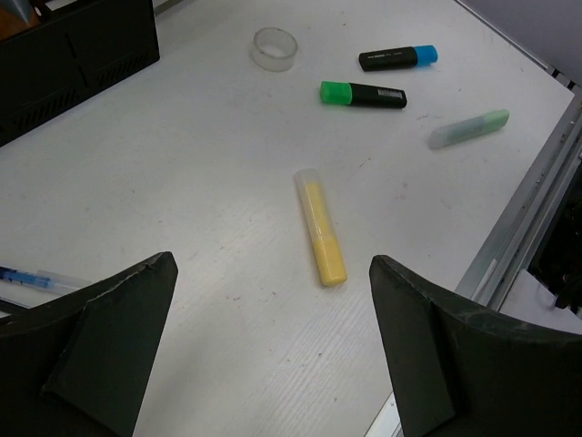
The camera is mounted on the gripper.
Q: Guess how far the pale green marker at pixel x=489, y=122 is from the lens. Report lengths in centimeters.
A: 43.3 centimeters, roughly.
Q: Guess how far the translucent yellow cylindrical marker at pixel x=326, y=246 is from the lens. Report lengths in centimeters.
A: 33.0 centimeters, roughly.
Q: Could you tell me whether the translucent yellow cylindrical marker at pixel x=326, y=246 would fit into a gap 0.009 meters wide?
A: no
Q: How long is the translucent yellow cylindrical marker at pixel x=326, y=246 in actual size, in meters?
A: I'd guess 0.117 meters.
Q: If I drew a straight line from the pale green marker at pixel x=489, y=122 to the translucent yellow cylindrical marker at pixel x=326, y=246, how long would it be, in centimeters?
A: Around 27.7 centimeters, point to point.
